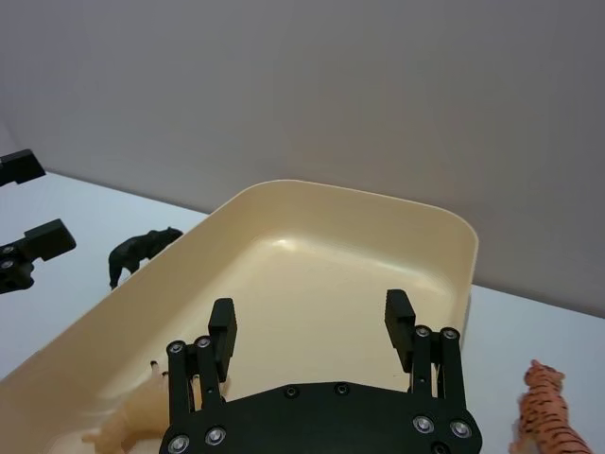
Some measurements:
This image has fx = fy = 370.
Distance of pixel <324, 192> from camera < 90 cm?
yep
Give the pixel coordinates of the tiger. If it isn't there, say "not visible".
<547, 417>
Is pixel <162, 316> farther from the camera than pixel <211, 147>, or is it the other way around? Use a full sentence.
Of pixel <162, 316> and pixel <211, 147>, the one with the larger depth is pixel <211, 147>.
